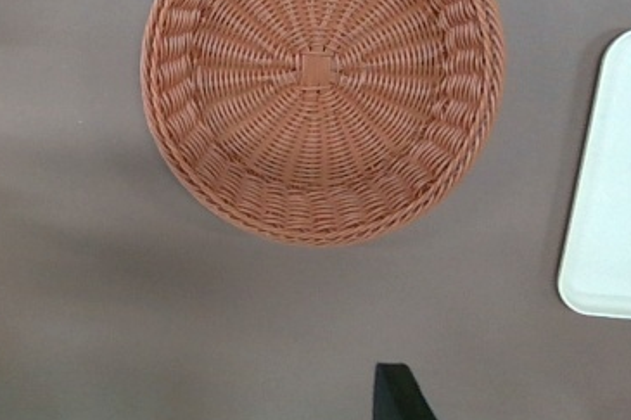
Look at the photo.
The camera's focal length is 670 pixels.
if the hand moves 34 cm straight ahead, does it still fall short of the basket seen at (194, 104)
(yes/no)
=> yes
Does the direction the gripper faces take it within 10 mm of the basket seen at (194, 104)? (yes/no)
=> no
